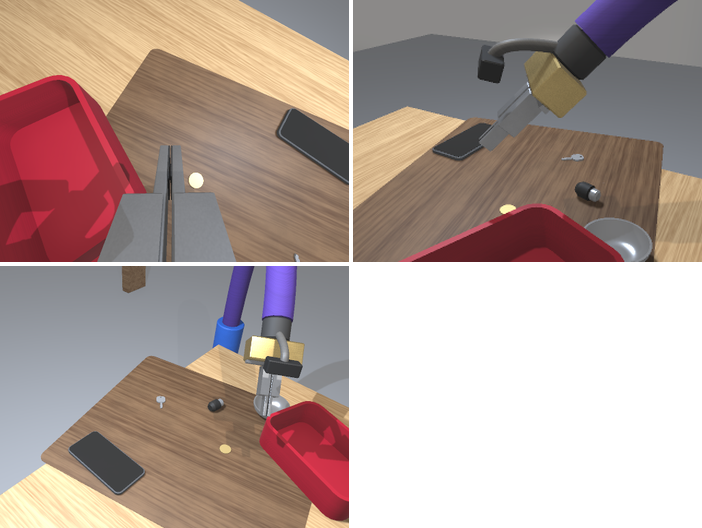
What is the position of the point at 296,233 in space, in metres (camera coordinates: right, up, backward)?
(0.198, -0.165, -0.206)

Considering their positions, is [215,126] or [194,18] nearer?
[215,126]

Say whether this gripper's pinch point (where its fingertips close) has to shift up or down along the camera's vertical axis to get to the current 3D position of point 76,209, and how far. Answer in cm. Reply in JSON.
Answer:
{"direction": "down", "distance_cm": 9.9}

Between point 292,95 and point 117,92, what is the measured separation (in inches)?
14.76

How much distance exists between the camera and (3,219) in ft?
0.502

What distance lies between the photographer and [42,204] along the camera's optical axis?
188 millimetres

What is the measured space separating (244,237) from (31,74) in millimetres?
479

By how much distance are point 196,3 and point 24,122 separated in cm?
46.7

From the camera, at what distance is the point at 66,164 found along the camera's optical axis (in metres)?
0.206

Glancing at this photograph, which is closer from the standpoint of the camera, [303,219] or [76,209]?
[76,209]

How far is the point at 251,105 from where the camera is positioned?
26.7 centimetres

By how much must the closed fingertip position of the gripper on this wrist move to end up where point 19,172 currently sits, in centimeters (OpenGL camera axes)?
(-23.7, -4.7, -10.8)

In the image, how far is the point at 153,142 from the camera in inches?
9.04

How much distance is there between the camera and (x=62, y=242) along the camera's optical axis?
178 millimetres

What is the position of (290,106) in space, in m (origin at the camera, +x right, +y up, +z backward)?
(0.247, 0.052, -0.273)

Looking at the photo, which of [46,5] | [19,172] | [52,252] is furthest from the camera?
[46,5]

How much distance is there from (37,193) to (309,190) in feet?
1.463

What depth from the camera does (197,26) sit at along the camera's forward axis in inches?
12.58

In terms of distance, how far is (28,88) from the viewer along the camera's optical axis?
0.565 feet

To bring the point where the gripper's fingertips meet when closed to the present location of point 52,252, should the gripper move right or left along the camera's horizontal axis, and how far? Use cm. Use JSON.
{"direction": "left", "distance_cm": 16.4}

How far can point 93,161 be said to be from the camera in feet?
0.690

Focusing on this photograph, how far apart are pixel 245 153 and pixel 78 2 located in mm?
515

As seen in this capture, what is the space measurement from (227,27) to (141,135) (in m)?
0.349

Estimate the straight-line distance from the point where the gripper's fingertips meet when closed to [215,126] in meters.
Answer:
0.180

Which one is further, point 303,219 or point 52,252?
point 303,219

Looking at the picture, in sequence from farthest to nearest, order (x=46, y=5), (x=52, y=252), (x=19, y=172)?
(x=46, y=5) > (x=19, y=172) > (x=52, y=252)

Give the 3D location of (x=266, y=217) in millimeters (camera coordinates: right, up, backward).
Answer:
(151, -141, -209)
